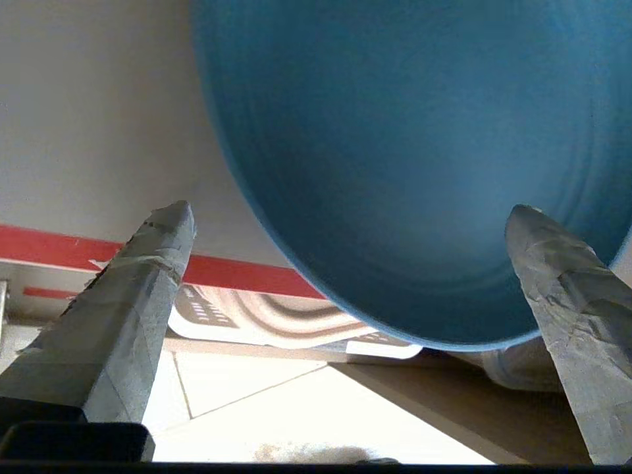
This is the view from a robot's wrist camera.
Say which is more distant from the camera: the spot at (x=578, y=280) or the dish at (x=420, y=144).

the dish at (x=420, y=144)

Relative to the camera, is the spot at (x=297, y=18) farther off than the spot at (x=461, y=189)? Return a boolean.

false

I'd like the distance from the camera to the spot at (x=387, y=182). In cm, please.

16.3 cm

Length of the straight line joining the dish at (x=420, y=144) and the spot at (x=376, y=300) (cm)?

6.8 cm

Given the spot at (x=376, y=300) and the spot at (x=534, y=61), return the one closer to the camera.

the spot at (x=376, y=300)

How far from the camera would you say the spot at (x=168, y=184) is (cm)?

13.3 cm

